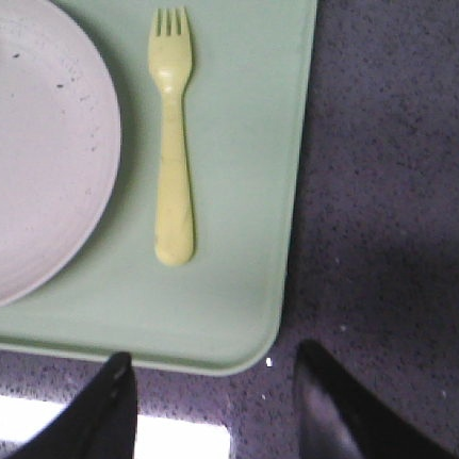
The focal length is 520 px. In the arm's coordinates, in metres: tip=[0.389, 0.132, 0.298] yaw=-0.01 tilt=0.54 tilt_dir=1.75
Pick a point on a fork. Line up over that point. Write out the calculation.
Fork: pixel (168, 37)
Going straight down, the gripper lands at: (256, 354)
Error right in the image ≈ -0.045 m
Error up in the image ≈ 0.185 m
Image right, in the arm's axes = (cos(yaw), sin(yaw)) = (cos(-0.01), sin(-0.01)) = (1.000, -0.010)
Image up, in the arm's axes = (-sin(yaw), cos(yaw)) = (0.010, 1.000)
Move = error right × image right + error up × image up = -0.045 × (1.000, -0.010) + 0.185 × (0.010, 1.000) = (-0.043, 0.185) m
Target = tip + move = (0.389, 0.132) + (-0.043, 0.185) = (0.346, 0.317) m
Length of the move = √((-0.043)² + 0.185²) = 0.190 m
Lined up before moving (within 0.02 m)? 0.190 ≥ 0.02, so no
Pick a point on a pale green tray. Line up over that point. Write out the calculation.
Pale green tray: pixel (202, 316)
Going straight down, the gripper lands at: (256, 354)
Error right in the image ≈ -0.030 m
Error up in the image ≈ 0.021 m
Image right, in the arm's axes = (cos(yaw), sin(yaw)) = (cos(-0.01), sin(-0.01)) = (1.000, -0.010)
Image up, in the arm's axes = (-sin(yaw), cos(yaw)) = (0.010, 1.000)
Move = error right × image right + error up × image up = -0.030 × (1.000, -0.010) + 0.021 × (0.010, 1.000) = (-0.030, 0.021) m
Target = tip + move = (0.389, 0.132) + (-0.030, 0.021) = (0.359, 0.153) m
Length of the move = √((-0.030)² + 0.021²) = 0.037 m
Lined up before moving (within 0.02 m)? 0.037 ≥ 0.02, so no
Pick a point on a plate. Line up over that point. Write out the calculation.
Plate: pixel (38, 127)
Going straight down, the gripper lands at: (256, 354)
Error right in the image ≈ -0.123 m
Error up in the image ≈ 0.135 m
Image right, in the arm's axes = (cos(yaw), sin(yaw)) = (cos(-0.01), sin(-0.01)) = (1.000, -0.010)
Image up, in the arm's axes = (-sin(yaw), cos(yaw)) = (0.010, 1.000)
Move = error right × image right + error up × image up = -0.123 × (1.000, -0.010) + 0.135 × (0.010, 1.000) = (-0.122, 0.136) m
Target = tip + move = (0.389, 0.132) + (-0.122, 0.136) = (0.267, 0.268) m
Length of the move = √((-0.122)² + 0.136²) = 0.183 m
Lined up before moving (within 0.02 m)? 0.183 ≥ 0.02, so no
